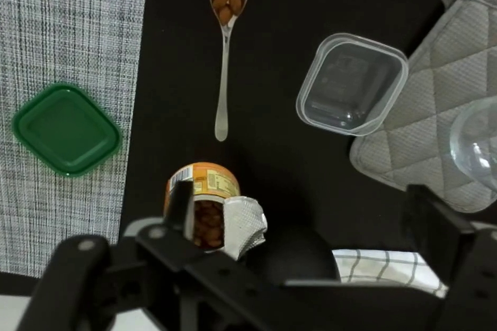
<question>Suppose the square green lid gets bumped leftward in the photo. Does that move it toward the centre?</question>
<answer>No</answer>
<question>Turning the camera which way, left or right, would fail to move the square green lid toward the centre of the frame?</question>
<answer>Right</answer>
